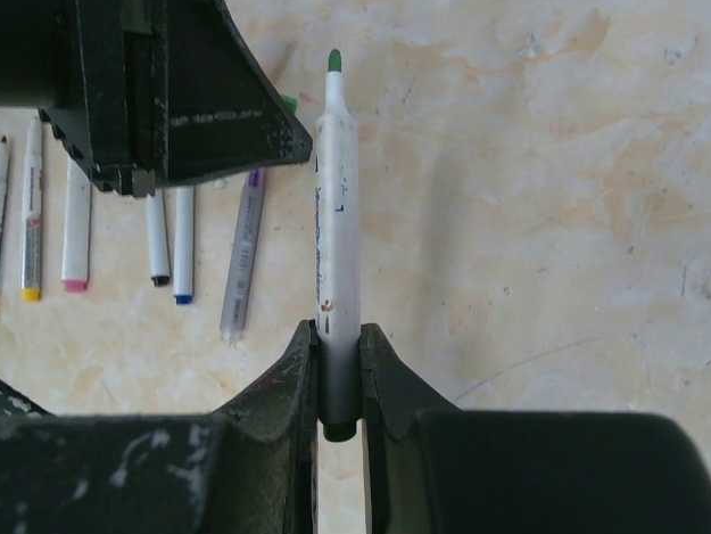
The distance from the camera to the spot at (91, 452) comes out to 3cm.
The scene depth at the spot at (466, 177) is 20cm.
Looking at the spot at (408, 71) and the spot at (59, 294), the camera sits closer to the spot at (408, 71).
